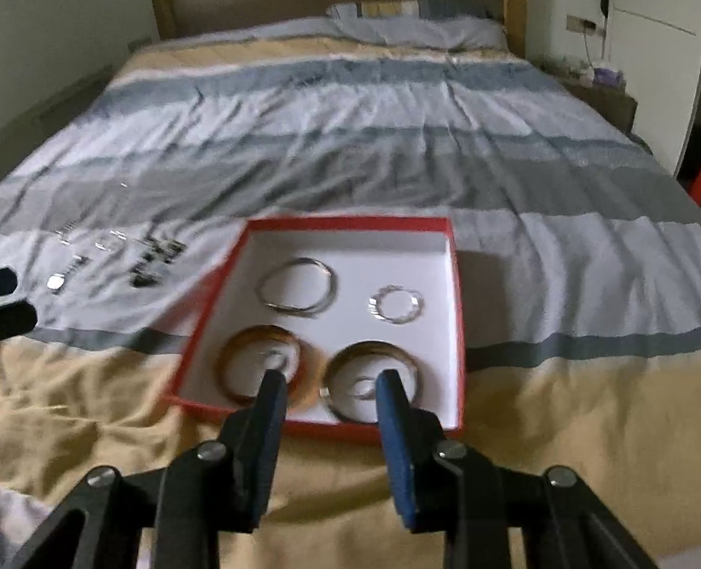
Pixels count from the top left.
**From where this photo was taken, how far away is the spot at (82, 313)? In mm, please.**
Roughly 327 mm.

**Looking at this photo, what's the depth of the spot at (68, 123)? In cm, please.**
Somewhere near 141.6 cm.

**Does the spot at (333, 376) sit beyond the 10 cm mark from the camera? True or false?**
true

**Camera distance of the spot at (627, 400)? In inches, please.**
Somewhere near 8.7 in.

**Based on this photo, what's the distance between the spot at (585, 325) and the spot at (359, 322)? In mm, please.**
199 mm

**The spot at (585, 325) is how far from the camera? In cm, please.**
The camera is 27.4 cm from the spot at (585, 325).

